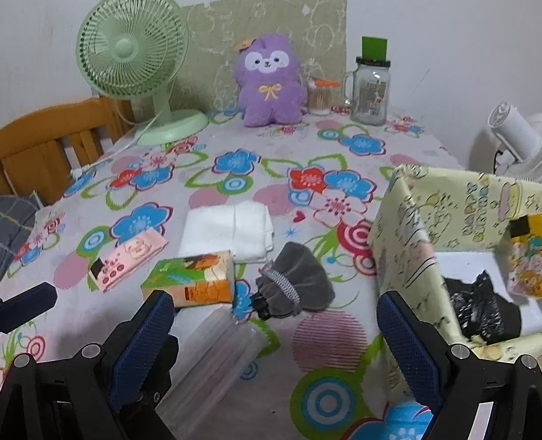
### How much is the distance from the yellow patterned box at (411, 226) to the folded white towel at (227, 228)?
Roughly 17 cm.

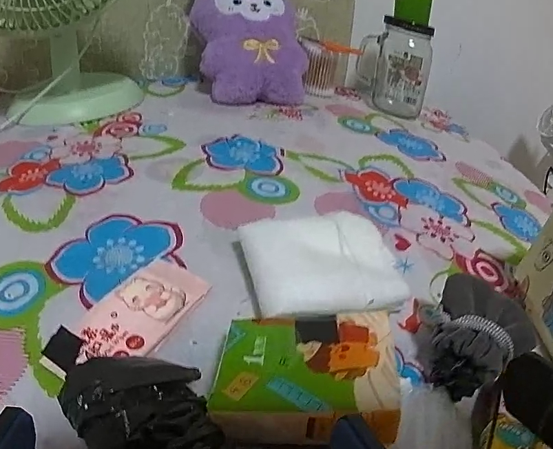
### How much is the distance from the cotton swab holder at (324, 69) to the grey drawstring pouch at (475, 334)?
Roughly 48 cm.

